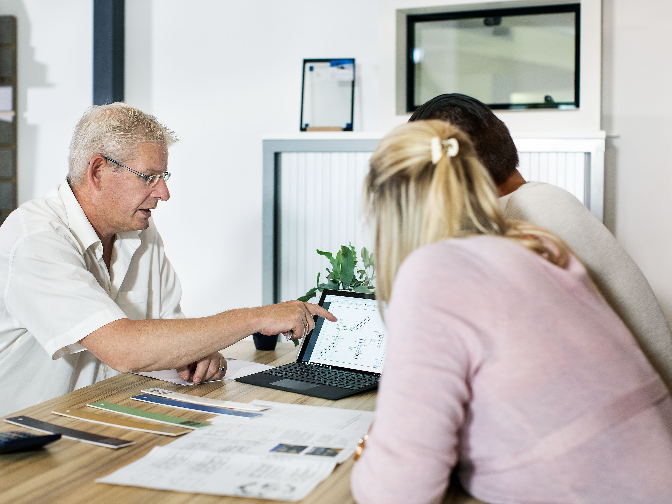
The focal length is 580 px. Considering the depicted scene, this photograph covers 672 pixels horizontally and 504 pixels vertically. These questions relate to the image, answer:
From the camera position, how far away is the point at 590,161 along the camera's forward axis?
2.41 meters

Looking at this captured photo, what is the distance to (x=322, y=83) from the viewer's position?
2845 millimetres

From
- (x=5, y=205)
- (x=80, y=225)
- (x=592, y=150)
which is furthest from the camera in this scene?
(x=5, y=205)

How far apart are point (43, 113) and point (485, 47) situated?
99.0 inches

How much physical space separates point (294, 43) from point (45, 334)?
217 centimetres

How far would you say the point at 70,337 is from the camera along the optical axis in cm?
124

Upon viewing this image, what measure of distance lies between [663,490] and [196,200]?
9.16 ft

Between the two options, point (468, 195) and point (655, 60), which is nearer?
point (468, 195)

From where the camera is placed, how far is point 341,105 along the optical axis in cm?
283

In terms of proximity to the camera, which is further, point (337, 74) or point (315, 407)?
point (337, 74)

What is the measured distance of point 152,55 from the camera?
3.19 metres

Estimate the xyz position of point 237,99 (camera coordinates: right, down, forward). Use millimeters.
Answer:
(-529, -817, 3076)

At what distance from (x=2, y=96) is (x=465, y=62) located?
105 inches

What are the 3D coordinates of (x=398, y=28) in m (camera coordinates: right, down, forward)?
(0.29, -1.06, 2.73)

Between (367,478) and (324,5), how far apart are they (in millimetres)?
2705

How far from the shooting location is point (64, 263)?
1312mm

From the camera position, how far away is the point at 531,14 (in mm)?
2689

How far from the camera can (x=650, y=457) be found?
0.69m

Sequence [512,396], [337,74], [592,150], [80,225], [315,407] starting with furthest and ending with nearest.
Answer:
[337,74]
[592,150]
[80,225]
[315,407]
[512,396]

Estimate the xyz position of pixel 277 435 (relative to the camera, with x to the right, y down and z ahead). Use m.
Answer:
(-0.10, 0.31, 0.98)

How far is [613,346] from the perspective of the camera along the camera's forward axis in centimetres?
72

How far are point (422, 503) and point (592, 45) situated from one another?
2391 millimetres
